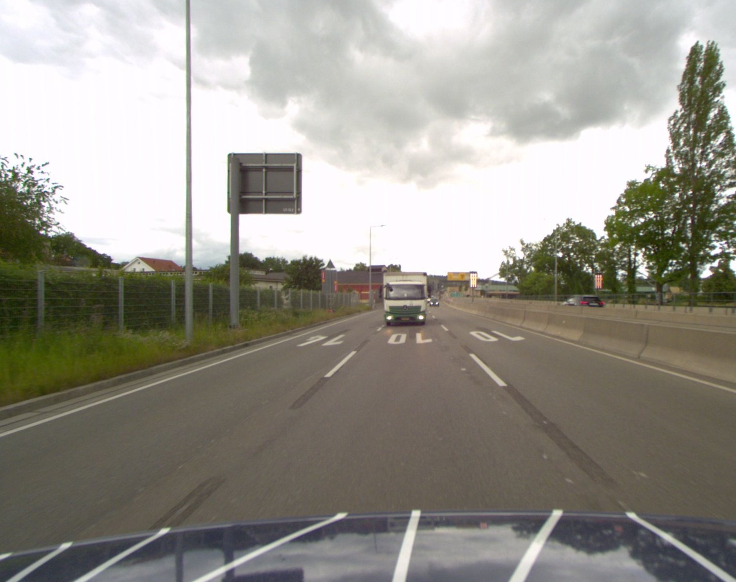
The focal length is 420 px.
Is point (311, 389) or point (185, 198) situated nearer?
point (311, 389)

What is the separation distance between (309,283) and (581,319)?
48.5 m

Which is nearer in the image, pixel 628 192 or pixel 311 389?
pixel 311 389

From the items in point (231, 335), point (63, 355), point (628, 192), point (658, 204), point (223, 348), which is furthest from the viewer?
point (628, 192)

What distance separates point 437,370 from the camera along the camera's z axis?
8.99 m

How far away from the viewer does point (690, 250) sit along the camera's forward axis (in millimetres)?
28635

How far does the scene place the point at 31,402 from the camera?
7.02m

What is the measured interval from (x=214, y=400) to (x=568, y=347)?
31.6ft

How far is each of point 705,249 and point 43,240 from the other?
48642 mm

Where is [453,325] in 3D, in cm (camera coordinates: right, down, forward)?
(480, 186, 2227)

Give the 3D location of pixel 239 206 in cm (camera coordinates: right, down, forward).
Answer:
(-502, -338, 1779)

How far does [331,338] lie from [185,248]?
7.09 meters

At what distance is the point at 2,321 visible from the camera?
10954 mm

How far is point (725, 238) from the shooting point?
2954 centimetres

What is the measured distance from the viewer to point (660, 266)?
33.0m

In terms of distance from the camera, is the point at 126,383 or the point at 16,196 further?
the point at 16,196

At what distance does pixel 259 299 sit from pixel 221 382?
1390 centimetres

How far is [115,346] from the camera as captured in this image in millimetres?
9930

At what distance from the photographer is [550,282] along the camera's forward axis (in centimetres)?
7051

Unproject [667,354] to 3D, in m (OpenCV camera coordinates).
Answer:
(6.20, 1.30, 7.90)

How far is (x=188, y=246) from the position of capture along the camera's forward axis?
12.7 metres

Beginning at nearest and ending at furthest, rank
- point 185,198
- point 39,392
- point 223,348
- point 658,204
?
point 39,392, point 185,198, point 223,348, point 658,204

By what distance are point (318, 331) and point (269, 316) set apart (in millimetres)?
2571
